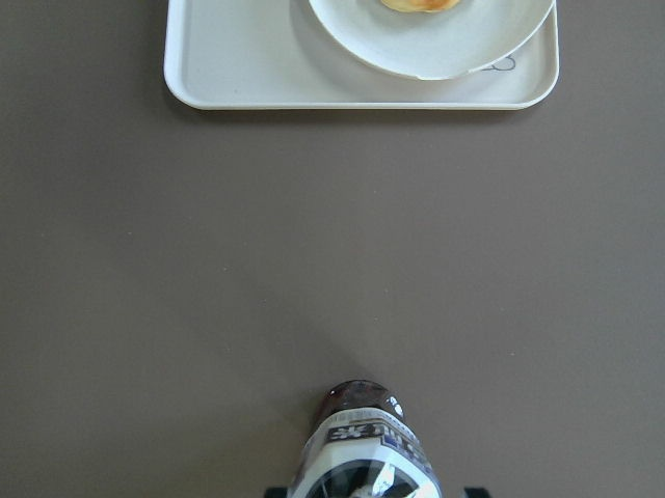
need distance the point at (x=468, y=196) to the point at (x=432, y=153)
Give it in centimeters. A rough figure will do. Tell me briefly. From the point at (x=468, y=196) to the point at (x=432, y=153) it is 4 cm.
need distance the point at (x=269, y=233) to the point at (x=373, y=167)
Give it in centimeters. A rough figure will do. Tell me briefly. From the point at (x=269, y=233) to the point at (x=373, y=167) it is 10 cm.
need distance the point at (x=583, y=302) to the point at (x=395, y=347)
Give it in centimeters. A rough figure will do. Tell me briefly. From the point at (x=583, y=302) to the point at (x=395, y=347) it is 14 cm.
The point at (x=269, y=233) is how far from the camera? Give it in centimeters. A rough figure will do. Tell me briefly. The point at (x=269, y=233) appears at a camera distance of 37 cm.
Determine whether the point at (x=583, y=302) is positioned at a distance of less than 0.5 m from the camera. Yes
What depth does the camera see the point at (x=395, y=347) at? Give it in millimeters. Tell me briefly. The camera sees the point at (x=395, y=347) at a depth of 355 mm.
